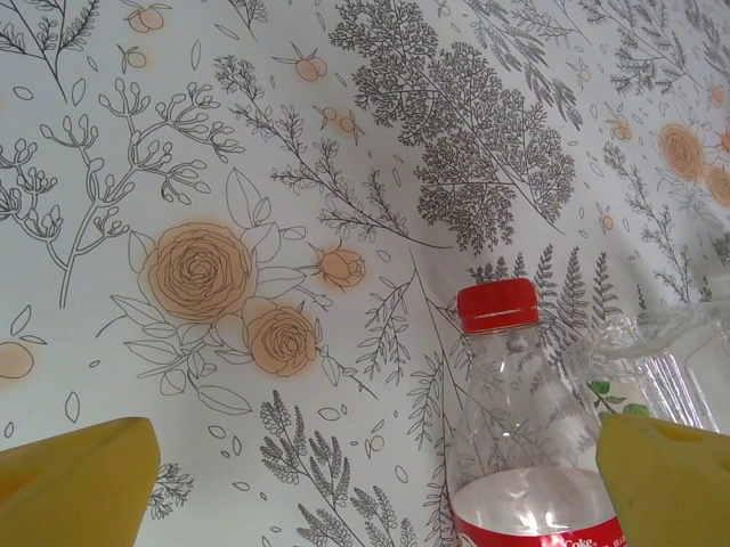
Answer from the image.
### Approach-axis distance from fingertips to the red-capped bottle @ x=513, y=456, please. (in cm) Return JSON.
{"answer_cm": 7.6}

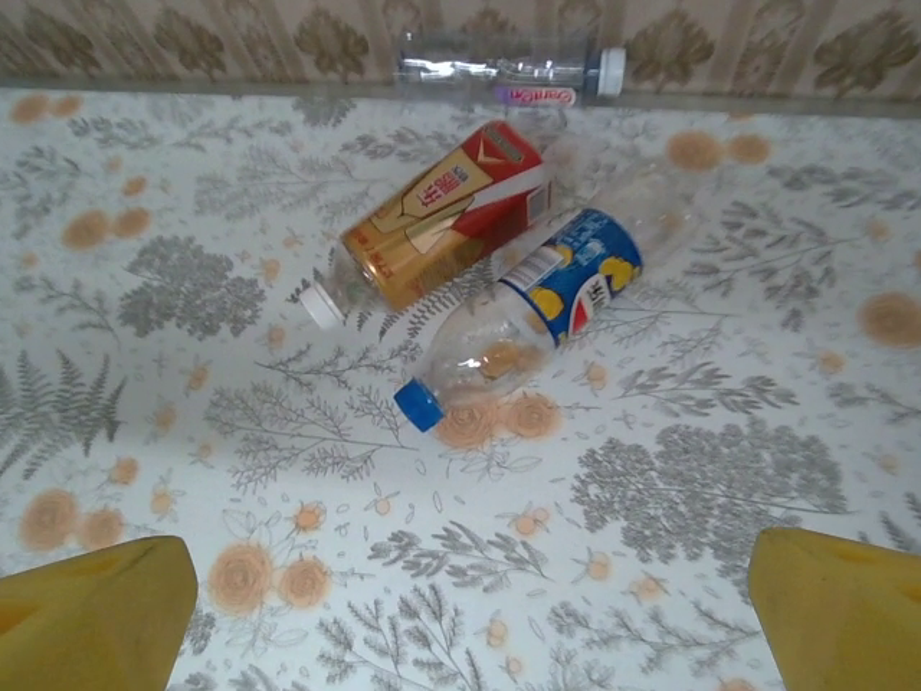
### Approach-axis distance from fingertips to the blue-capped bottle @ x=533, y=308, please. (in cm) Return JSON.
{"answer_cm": 23.7}

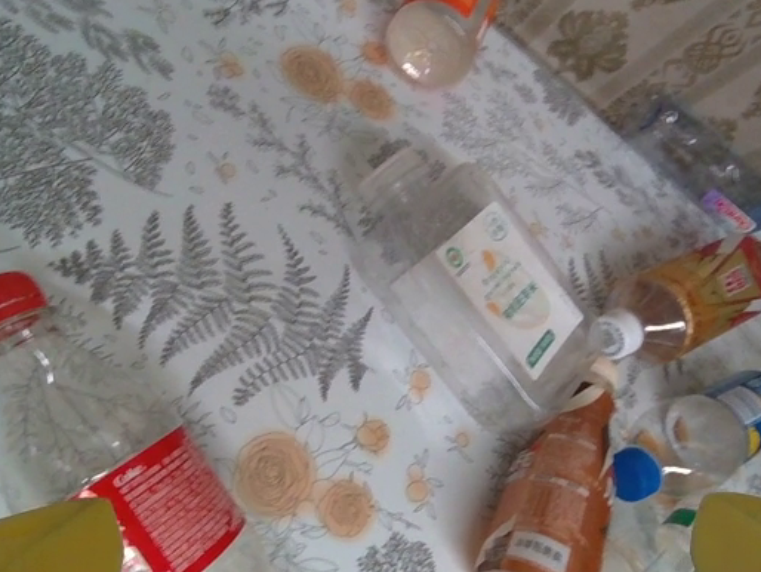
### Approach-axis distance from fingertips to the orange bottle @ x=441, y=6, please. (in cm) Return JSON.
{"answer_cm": 32.0}

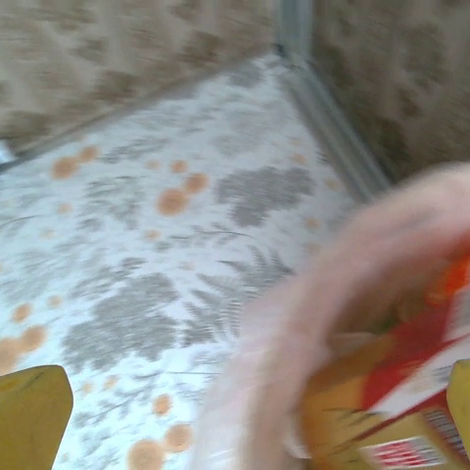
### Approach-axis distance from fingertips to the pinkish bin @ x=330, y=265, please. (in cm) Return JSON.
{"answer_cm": 6.9}

